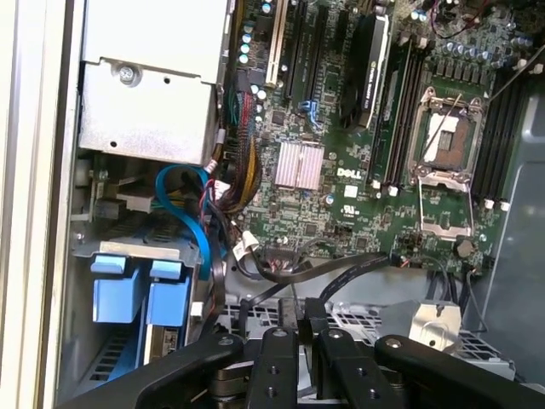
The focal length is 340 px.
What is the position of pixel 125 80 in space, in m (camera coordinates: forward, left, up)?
(0.168, 0.074, 0.064)

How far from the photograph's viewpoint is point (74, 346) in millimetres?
215

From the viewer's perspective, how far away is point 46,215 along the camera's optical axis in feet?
0.533

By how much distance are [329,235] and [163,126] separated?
8.82 inches

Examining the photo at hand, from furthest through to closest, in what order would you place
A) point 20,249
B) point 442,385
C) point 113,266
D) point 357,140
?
point 357,140 > point 113,266 > point 20,249 > point 442,385

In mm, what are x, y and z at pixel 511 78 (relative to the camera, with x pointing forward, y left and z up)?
(319, -229, 124)

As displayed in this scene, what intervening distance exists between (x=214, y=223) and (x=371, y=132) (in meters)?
0.187

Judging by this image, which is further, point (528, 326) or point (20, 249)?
point (528, 326)

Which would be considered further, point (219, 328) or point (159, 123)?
point (219, 328)

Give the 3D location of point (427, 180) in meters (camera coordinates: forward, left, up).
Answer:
(0.351, -0.162, 0.029)

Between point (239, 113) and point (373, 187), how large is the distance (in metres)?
0.156

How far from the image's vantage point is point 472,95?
1.155 ft

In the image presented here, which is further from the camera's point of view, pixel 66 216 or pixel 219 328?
pixel 219 328

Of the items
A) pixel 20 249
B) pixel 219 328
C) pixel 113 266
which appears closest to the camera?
pixel 20 249

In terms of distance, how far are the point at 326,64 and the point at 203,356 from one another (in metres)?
0.297

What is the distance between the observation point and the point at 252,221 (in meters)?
0.337

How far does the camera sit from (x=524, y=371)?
348 millimetres

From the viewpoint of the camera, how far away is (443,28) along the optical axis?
1.092ft

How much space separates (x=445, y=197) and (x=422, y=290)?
0.113 meters

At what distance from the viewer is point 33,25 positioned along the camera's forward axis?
5.78 inches

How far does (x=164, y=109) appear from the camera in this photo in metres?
0.173

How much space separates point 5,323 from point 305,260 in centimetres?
25.2

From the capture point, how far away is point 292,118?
0.327 meters
